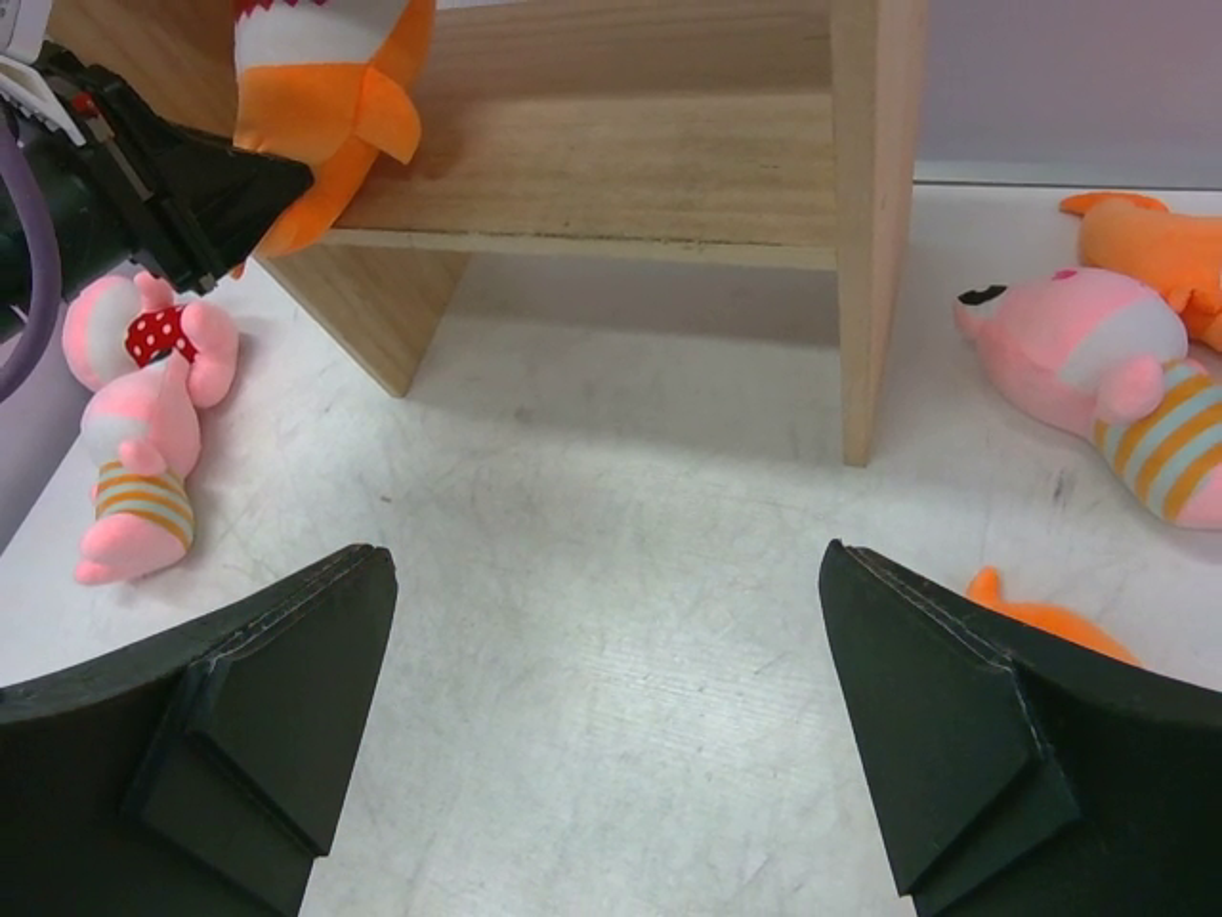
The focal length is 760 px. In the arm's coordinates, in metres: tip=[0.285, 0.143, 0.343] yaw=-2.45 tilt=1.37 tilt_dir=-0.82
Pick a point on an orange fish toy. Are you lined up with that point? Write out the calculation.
Orange fish toy: at (329, 67)
Spot straight below the gripper: (778, 752)
Error right in the picture ≈ -0.160 m
Error up in the picture ≈ 0.296 m
Picture right, in the arm's axes = (cos(yaw), sin(yaw)) = (cos(-2.45), sin(-2.45)) = (-0.770, -0.638)
Picture up, in the arm's axes = (-sin(yaw), cos(yaw)) = (0.638, -0.770)
Move = error right × picture right + error up × picture up = -0.160 × (-0.770, -0.638) + 0.296 × (0.638, -0.770) = (0.312, -0.126) m
Goal = tip + move = (0.285, 0.143) + (0.312, -0.126) = (0.597, 0.017) m
Distance to move = √(0.312² + (-0.126)²) = 0.336 m
Lined up (within 0.02 m)? 0.336 ≥ 0.02, so no
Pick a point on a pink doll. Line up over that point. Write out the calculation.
Pink doll: at (1083, 344)
Spot straight below the gripper: (778, 752)
Error right in the picture ≈ 0.197 m
Error up in the picture ≈ 0.195 m
Picture right, in the arm's axes = (cos(yaw), sin(yaw)) = (cos(-2.45), sin(-2.45)) = (-0.770, -0.638)
Picture up, in the arm's axes = (-sin(yaw), cos(yaw)) = (0.638, -0.770)
Move = error right × picture right + error up × picture up = 0.197 × (-0.770, -0.638) + 0.195 × (0.638, -0.770) = (-0.027, -0.276) m
Goal = tip + move = (0.285, 0.143) + (-0.027, -0.276) = (0.258, -0.133) m
Distance to move = √((-0.027)² + (-0.276)²) = 0.277 m
Already lined up (within 0.02 m)? 0.277 ≥ 0.02, so no
